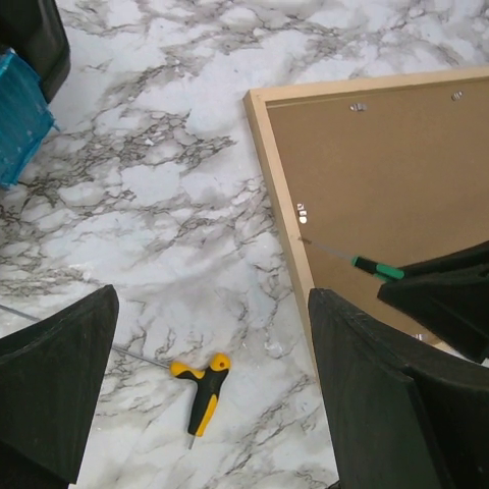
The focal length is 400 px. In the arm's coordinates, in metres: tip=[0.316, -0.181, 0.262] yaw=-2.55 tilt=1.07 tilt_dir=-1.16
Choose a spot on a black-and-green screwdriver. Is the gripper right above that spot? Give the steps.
Black-and-green screwdriver: at (385, 272)
Spot straight below the gripper: (144, 310)
Error right in the image ~ 0.165 m
Error up in the image ~ 0.027 m
Image right, in the arm's axes = (cos(yaw), sin(yaw)) = (cos(-2.55), sin(-2.55)) = (-0.830, -0.558)
Image up, in the arm's axes = (-sin(yaw), cos(yaw)) = (0.558, -0.830)
Move = error right * image right + error up * image up = 0.165 * (-0.830, -0.558) + 0.027 * (0.558, -0.830) = (-0.122, -0.114) m
Target = tip + move = (0.316, -0.181) + (-0.122, -0.114) = (0.194, -0.295) m
Length of the move = sqrt((-0.122)**2 + (-0.114)**2) = 0.167 m
Lined up (within 0.02 m)? 0.167 >= 0.02, so no
